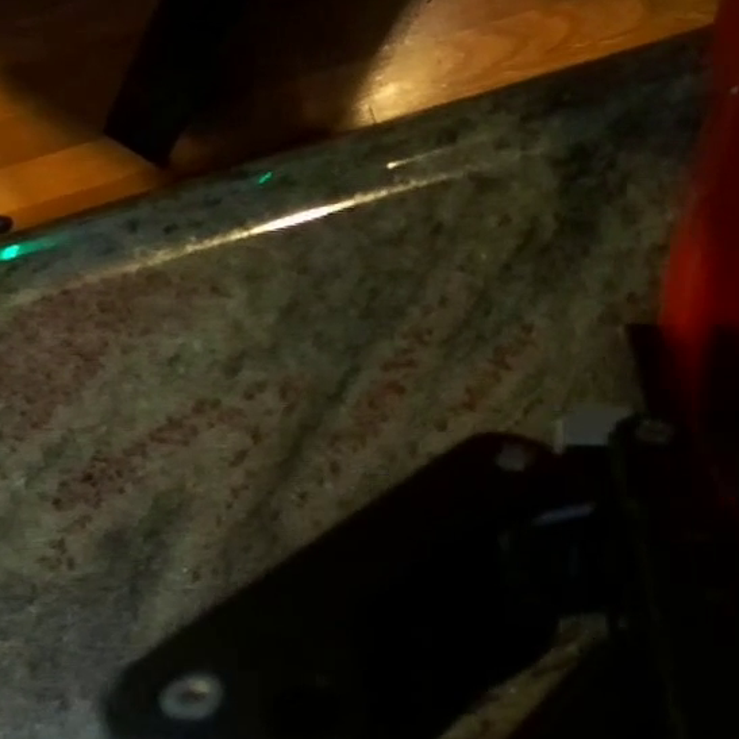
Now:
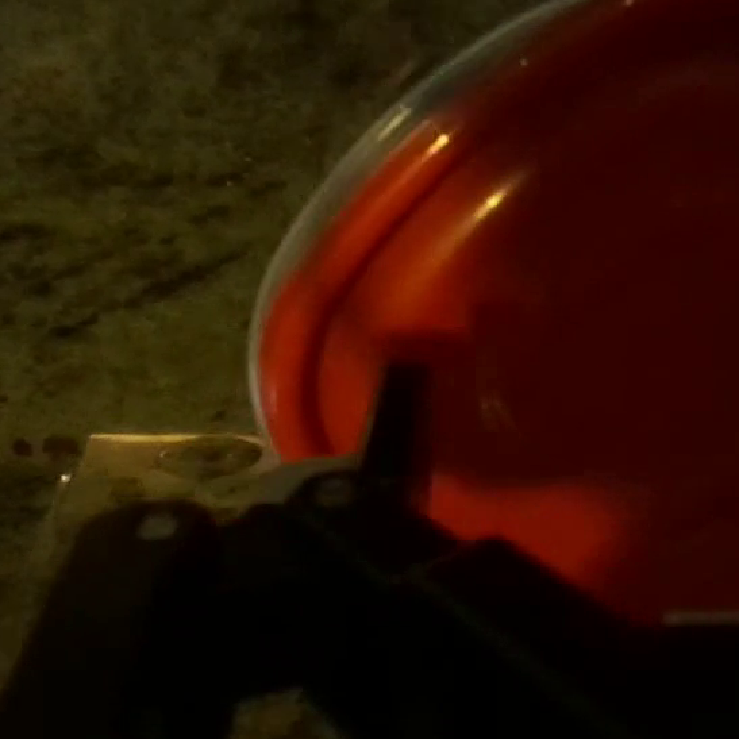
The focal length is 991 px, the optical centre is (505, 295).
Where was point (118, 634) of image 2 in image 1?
on the gripper
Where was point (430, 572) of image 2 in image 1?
on the gripper
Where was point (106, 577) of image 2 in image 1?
on the gripper
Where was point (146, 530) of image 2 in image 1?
on the gripper
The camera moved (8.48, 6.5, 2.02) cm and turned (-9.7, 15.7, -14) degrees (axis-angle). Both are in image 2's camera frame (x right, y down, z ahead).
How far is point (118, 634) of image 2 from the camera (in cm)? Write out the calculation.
Same point in image 1: it moves with the camera, so can't triangulate
Estimated depth ≈ 9.1 cm
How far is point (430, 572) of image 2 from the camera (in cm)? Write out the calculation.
Same point in image 1: it moves with the camera, so can't triangulate
Estimated depth ≈ 9.3 cm
